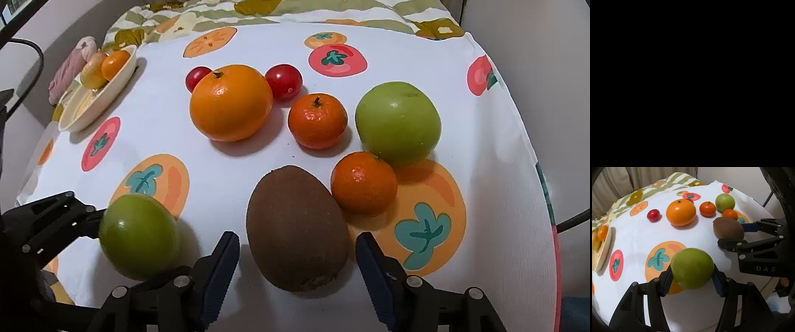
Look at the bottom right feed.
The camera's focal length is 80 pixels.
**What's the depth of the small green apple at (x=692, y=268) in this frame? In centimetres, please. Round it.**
8 cm.

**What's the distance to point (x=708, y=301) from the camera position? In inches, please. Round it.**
4 in.

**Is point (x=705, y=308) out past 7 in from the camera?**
No.

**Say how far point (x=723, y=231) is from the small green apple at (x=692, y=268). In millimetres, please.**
87 mm.

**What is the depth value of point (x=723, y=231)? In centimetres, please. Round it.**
12 cm.

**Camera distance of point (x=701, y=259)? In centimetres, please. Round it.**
8 cm.

